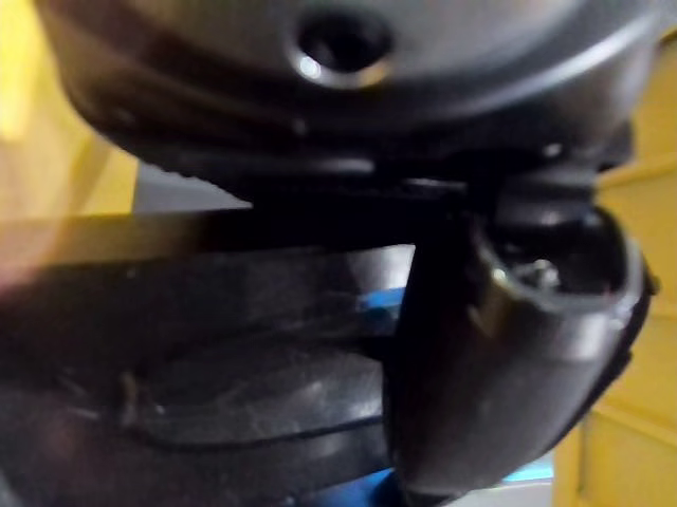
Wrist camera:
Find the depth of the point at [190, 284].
approximately 71 mm
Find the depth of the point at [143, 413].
approximately 82 mm
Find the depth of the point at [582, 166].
approximately 53 mm
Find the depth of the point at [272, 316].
approximately 80 mm
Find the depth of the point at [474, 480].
approximately 70 mm
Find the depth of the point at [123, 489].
approximately 94 mm
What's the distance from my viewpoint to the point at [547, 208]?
approximately 55 mm
